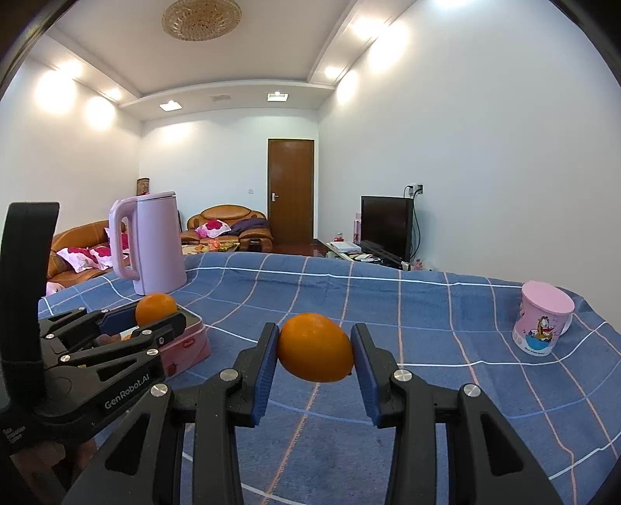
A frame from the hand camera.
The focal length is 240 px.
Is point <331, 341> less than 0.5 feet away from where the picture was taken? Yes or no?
Yes.
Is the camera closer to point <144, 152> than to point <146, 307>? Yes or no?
No.
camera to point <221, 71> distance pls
Around 7.8 feet.
